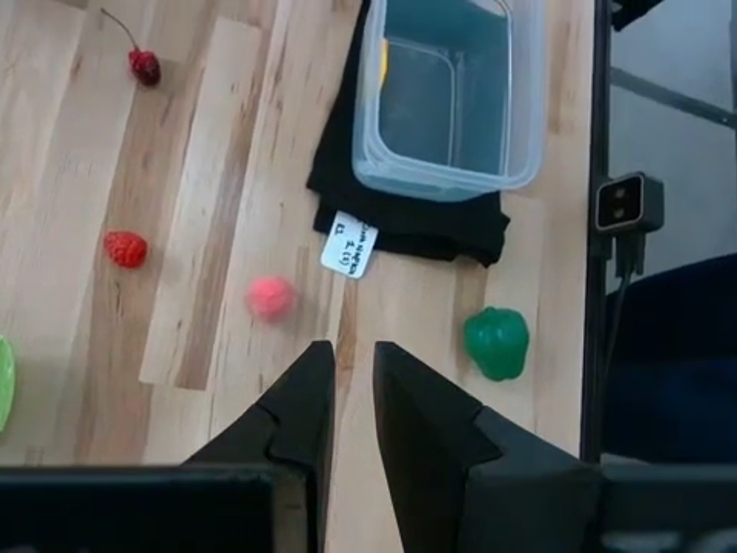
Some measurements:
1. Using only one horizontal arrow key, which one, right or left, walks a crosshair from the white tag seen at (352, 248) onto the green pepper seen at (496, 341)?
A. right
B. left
A
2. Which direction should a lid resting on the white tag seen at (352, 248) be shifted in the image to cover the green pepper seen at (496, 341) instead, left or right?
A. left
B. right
B
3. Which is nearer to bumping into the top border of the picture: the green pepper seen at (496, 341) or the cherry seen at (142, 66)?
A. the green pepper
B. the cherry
B
